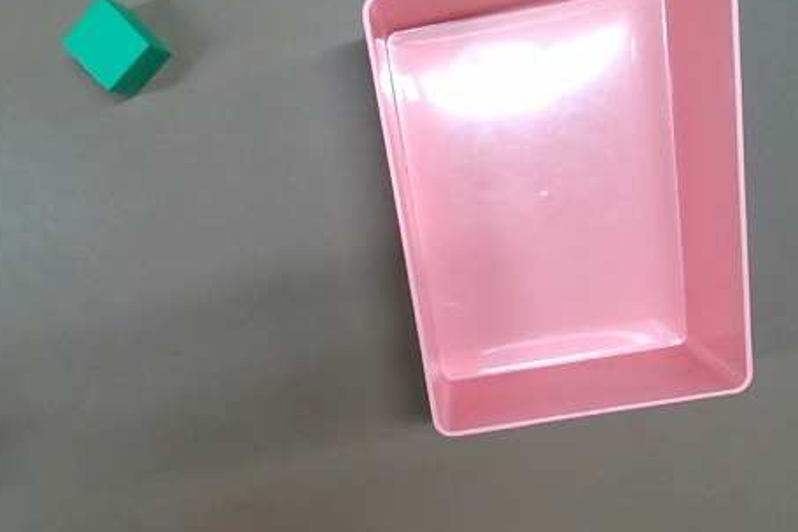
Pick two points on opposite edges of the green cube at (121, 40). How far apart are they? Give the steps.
Actual size ≈ 5.4 cm
Edges: (92, 74), (139, 20)
Size in pixels = √((139 − 92)² + (74 − 20)²) = 72 px
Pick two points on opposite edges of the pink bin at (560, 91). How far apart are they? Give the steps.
Actual size ≈ 25.5 cm
Edges: (398, 211), (741, 154)
Size in pixels = √((741 − 398)² + (211 − 154)²) = 348 px
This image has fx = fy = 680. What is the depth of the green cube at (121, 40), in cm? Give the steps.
Distance = focal length × actual size ÷ size in pixels = 680 × 5.4 ÷ 72 = 51.0 cm
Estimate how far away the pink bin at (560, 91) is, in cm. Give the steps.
Distance = focal length × actual size ÷ size in pixels = 680 × 25.5 ÷ 348 = 49.8 cm
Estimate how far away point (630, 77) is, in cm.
53.8
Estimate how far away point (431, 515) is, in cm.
66.0
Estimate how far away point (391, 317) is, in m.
0.607
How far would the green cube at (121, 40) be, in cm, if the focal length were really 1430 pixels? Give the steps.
Distance = focal length × actual size ÷ size in pixels = 1430 × 5.4 ÷ 72 = 107.3 cm
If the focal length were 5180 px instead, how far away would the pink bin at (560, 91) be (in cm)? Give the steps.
Distance = focal length × actual size ÷ size in pixels = 5180 × 25.5 ÷ 348 = 379.6 cm
